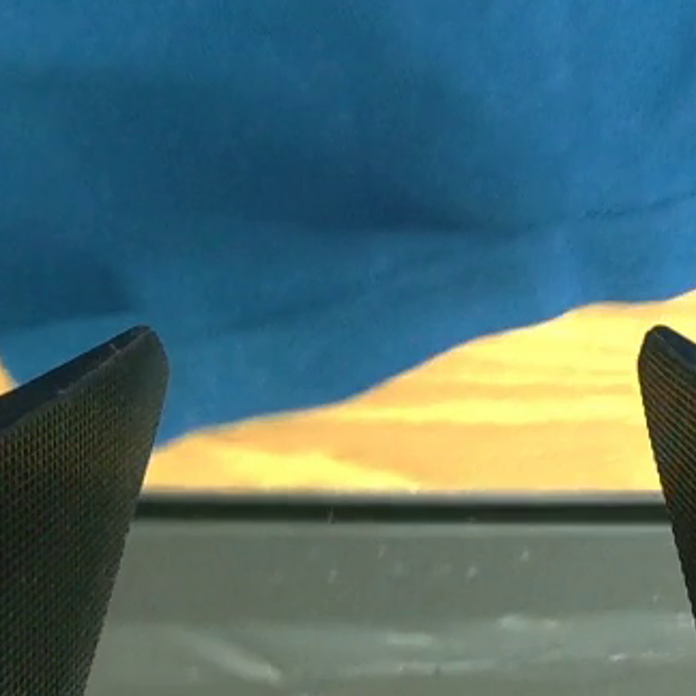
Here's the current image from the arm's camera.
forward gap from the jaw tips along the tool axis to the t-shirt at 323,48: 3 cm
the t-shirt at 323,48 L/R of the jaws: Left
